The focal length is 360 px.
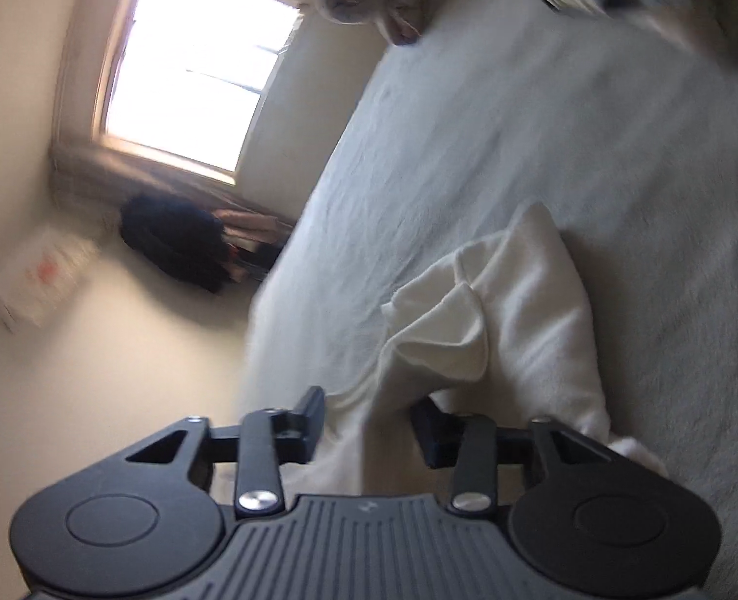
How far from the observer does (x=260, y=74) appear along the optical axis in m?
2.024

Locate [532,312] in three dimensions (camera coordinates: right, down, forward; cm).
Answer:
(6.3, 0.4, 13.0)

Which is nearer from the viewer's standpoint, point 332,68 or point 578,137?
point 578,137

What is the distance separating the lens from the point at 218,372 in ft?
7.104

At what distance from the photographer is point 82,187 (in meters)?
2.138

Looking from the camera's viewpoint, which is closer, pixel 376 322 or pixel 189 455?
pixel 189 455

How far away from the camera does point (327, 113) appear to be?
6.892ft

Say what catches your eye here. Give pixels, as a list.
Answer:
- window [192,90]

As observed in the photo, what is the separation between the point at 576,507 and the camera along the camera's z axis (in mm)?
48

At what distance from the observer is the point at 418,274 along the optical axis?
0.291 meters

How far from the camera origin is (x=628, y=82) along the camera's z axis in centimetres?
12.4

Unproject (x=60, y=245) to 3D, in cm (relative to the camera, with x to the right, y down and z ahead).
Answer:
(-219.1, -40.5, 187.4)

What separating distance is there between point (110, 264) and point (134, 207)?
462 mm

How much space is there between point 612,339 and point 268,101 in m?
2.450

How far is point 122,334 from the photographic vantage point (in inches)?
77.16

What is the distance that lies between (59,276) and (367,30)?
2.469 meters

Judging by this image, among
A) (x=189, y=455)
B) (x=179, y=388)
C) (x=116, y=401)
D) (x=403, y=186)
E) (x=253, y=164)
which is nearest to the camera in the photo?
(x=189, y=455)

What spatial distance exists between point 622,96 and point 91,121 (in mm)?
3122
